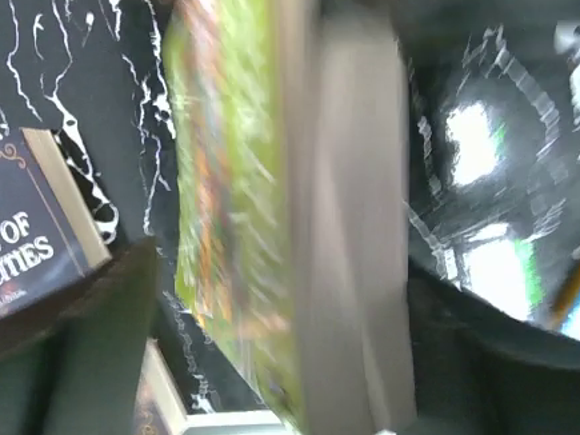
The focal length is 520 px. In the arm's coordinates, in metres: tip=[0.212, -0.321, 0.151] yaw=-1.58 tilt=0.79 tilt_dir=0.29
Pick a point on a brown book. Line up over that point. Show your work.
Brown book: pixel (158, 410)
Where the gripper would land: (341, 190)
Error right in the picture ≈ -0.103 m
Error up in the picture ≈ -0.136 m
Picture right, in the arm's axes = (cos(yaw), sin(yaw)) = (cos(-1.58), sin(-1.58)) = (-0.009, -1.000)
Picture up, in the arm's axes = (-sin(yaw), cos(yaw)) = (1.000, -0.009)
Move = error right · picture right + error up · picture up = -0.103 · (-0.009, -1.000) + (-0.136) · (1.000, -0.009) = (-0.135, 0.104) m
Goal = tip + move = (0.212, -0.321) + (-0.135, 0.104) = (0.077, -0.217) m
Distance to move = √((-0.135)² + 0.104²) = 0.170 m
Lined up already (within 0.02 m)? 0.170 ≥ 0.02, so no
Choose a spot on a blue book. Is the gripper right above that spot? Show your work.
Blue book: pixel (4, 234)
Where the gripper would land: (341, 190)
Error right in the picture ≈ -0.208 m
Error up in the picture ≈ -0.035 m
Picture right, in the arm's axes = (cos(yaw), sin(yaw)) = (cos(-1.58), sin(-1.58)) = (-0.009, -1.000)
Picture up, in the arm's axes = (-sin(yaw), cos(yaw)) = (1.000, -0.009)
Move = error right · picture right + error up · picture up = -0.208 · (-0.009, -1.000) + (-0.035) · (1.000, -0.009) = (-0.033, 0.208) m
Goal = tip + move = (0.212, -0.321) + (-0.033, 0.208) = (0.179, -0.113) m
Distance to move = √((-0.033)² + 0.208²) = 0.211 m
Lined up (within 0.02 m)? 0.211 ≥ 0.02, so no
